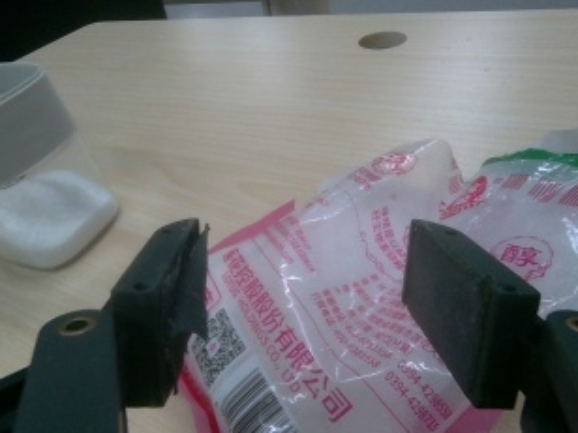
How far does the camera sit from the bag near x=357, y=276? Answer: 15.6 centimetres
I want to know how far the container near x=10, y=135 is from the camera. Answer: 19.8 centimetres
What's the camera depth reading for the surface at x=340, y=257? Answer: 16.0 centimetres
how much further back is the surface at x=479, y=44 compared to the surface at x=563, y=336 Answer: 33.2 centimetres
